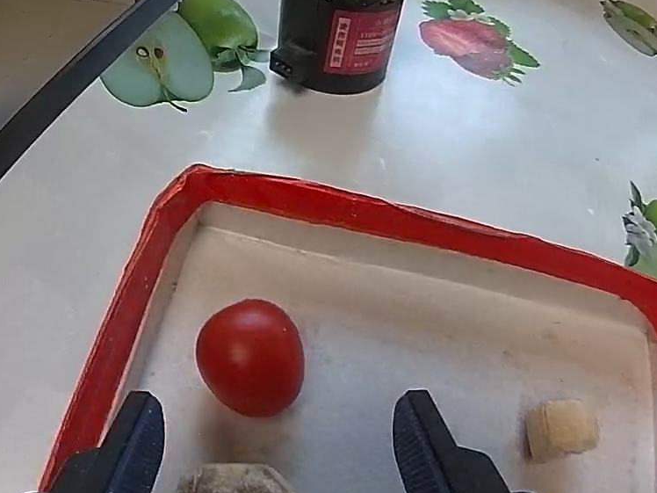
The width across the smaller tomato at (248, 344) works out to 31 mm.
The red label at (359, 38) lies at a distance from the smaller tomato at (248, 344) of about 151 mm.
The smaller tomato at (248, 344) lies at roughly 149 mm from the camera.
